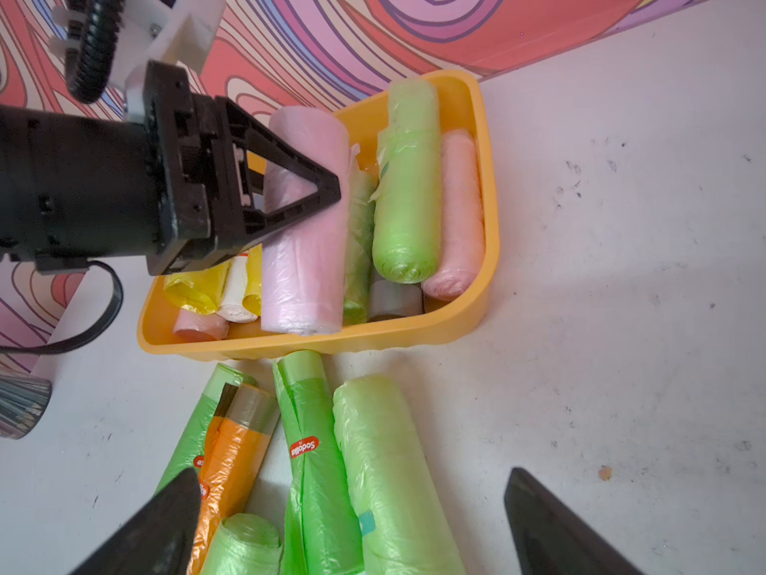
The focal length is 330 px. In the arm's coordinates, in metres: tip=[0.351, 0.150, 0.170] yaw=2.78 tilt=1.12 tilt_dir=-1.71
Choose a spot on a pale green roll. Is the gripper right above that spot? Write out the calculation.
Pale green roll: at (412, 554)
Going straight down, the gripper lands at: (449, 518)
Gap right in the picture: about -0.019 m
Gap up in the picture: about -0.016 m
Picture right, in the arm's axes = (cos(yaw), sin(yaw)) = (cos(2.78), sin(2.78)) = (-0.935, 0.354)
Picture up, in the arm's axes = (-sin(yaw), cos(yaw)) = (-0.354, -0.935)
Move = gap right * picture right + gap up * picture up = -0.019 * (-0.935, 0.354) + (-0.016) * (-0.354, -0.935) = (0.023, 0.008) m
New position = tip + move = (0.351, 0.150) + (0.023, 0.008) = (0.374, 0.158) m
Length of the move = sqrt(0.023^2 + 0.008^2) = 0.024 m
Lined up (within 0.02 m)? 0.024 >= 0.02, so no
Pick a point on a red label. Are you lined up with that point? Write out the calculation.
Red label: at (306, 445)
Going straight down, the gripper lands at: (449, 518)
Gap right in the picture: about -0.091 m
Gap up in the picture: about 0.043 m
Picture right, in the arm's axes = (cos(yaw), sin(yaw)) = (cos(2.78), sin(2.78)) = (-0.935, 0.354)
Picture up, in the arm's axes = (-sin(yaw), cos(yaw)) = (-0.354, -0.935)
Move = gap right * picture right + gap up * picture up = -0.091 * (-0.935, 0.354) + 0.043 * (-0.354, -0.935) = (0.070, -0.072) m
New position = tip + move = (0.351, 0.150) + (0.070, -0.072) = (0.421, 0.078) m
Length of the move = sqrt(0.070^2 + (-0.072)^2) = 0.100 m
Lined up (within 0.02 m)? 0.100 >= 0.02, so no
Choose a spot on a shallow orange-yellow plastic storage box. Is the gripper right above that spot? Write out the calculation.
Shallow orange-yellow plastic storage box: at (451, 321)
Going straight down, the gripper lands at: (449, 518)
Gap right in the picture: about 0.026 m
Gap up in the picture: about 0.094 m
Picture right, in the arm's axes = (cos(yaw), sin(yaw)) = (cos(2.78), sin(2.78)) = (-0.935, 0.354)
Picture up, in the arm's axes = (-sin(yaw), cos(yaw)) = (-0.354, -0.935)
Move = gap right * picture right + gap up * picture up = 0.026 * (-0.935, 0.354) + 0.094 * (-0.354, -0.935) = (-0.058, -0.079) m
New position = tip + move = (0.351, 0.150) + (-0.058, -0.079) = (0.293, 0.071) m
Length of the move = sqrt((-0.058)^2 + (-0.079)^2) = 0.098 m
Lined up (within 0.02 m)? 0.098 >= 0.02, so no
